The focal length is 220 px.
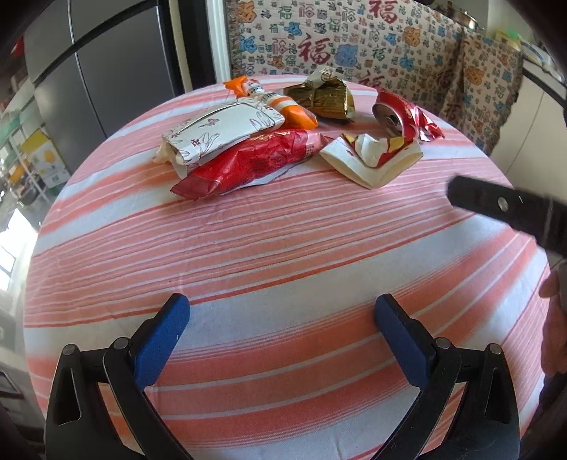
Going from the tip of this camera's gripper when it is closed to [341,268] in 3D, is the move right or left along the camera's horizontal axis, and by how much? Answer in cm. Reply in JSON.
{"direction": "right", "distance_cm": 3.6}

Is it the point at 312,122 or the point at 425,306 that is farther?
the point at 312,122

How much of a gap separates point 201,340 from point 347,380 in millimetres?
81

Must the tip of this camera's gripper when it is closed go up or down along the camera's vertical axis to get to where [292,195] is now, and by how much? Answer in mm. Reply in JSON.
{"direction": "up", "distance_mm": 64}

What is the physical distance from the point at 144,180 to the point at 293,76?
1.192ft

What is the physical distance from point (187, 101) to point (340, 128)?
0.258 metres

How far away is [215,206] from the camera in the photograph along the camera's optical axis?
6.17 inches

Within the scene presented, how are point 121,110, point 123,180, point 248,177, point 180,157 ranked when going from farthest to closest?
point 121,110, point 123,180, point 248,177, point 180,157

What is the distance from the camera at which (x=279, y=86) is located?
318 mm

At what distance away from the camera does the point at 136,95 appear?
0.608 metres

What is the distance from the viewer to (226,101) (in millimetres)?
278

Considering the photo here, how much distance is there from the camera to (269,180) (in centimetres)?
17.2

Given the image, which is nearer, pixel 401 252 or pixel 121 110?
pixel 401 252

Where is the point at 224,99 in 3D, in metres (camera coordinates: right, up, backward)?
(-0.088, 0.207, -0.283)

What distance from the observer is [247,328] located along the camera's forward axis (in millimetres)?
108

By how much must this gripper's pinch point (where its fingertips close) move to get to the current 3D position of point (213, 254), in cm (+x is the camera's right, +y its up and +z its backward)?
(-4.3, 2.2, -0.3)

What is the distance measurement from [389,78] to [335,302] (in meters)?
0.970

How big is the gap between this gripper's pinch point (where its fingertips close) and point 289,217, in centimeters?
5.1

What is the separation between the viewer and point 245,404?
8.4 centimetres

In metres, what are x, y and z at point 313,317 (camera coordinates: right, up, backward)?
(0.017, -0.046, -0.112)

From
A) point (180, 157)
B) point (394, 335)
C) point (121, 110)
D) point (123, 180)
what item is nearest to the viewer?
point (394, 335)

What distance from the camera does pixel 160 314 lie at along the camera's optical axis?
8.8 cm

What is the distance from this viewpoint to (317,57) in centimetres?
61.5

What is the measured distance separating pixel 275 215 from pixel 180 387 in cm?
12.6

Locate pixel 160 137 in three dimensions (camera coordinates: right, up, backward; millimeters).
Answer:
(-154, 122, -226)

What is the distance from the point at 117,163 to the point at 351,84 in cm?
43.5

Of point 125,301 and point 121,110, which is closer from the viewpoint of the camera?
point 125,301
